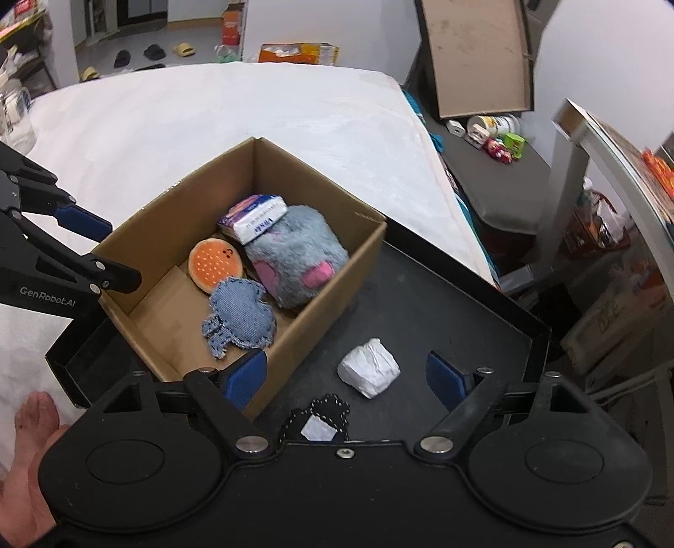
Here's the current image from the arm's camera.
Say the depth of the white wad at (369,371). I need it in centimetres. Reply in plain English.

Roughly 25.9 cm.

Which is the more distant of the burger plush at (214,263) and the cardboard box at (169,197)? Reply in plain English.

It's the burger plush.

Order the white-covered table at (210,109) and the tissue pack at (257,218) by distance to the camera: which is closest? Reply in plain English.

I'd say the tissue pack.

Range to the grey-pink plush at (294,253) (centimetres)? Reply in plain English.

23.8 cm.

